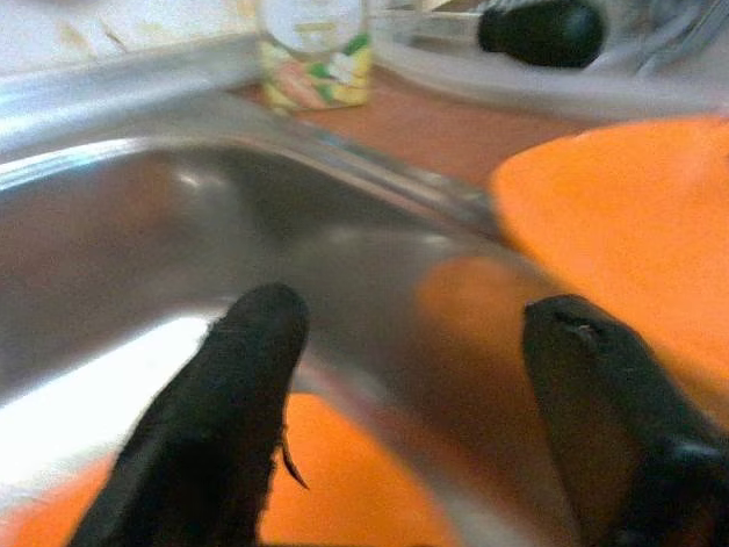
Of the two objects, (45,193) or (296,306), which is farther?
(45,193)

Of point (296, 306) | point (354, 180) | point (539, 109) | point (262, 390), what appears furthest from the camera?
point (539, 109)

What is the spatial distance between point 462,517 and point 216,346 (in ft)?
0.713

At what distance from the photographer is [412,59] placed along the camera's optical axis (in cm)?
36.1

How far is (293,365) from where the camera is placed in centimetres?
9.0

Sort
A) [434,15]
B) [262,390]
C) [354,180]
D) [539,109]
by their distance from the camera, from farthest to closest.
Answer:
[434,15], [539,109], [354,180], [262,390]

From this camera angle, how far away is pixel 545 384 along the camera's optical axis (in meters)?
0.087

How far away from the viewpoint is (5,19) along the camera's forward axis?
286mm

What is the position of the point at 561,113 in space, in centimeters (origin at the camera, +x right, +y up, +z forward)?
(12.7, 10.3, 30.0)

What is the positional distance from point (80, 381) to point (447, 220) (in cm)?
25.7

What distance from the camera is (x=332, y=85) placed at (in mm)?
311

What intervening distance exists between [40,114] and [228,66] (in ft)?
0.431

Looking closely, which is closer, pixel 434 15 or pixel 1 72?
pixel 1 72

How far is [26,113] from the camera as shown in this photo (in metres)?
0.294

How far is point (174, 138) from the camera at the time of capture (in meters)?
0.286

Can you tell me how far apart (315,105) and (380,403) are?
201mm

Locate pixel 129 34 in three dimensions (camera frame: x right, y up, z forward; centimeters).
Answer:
(-16.5, 16.8, 33.0)

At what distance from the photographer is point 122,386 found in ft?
1.028

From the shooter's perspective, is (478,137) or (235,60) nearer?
(478,137)

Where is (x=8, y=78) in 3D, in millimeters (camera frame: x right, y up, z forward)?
(-222, 122, 296)

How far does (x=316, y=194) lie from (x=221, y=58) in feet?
0.587

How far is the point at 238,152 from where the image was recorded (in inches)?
11.01

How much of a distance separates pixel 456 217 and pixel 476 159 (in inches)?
2.77
